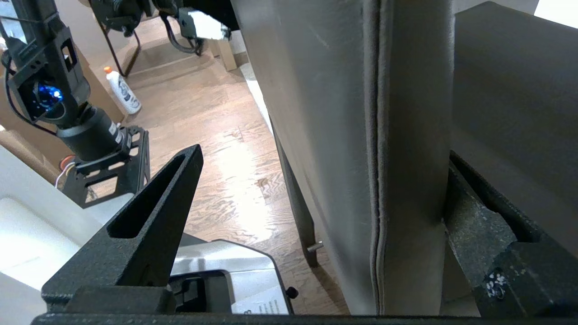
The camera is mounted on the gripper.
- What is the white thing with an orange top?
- It is a bottle standing on the floor.
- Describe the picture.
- A wrist camera view shows black gripper jaws around a large grey padded object with a seam, with a wood-look floor, a bottle and black robotic equipment beyond.
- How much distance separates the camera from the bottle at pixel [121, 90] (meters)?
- around 1.52 m
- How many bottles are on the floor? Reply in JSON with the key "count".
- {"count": 1}
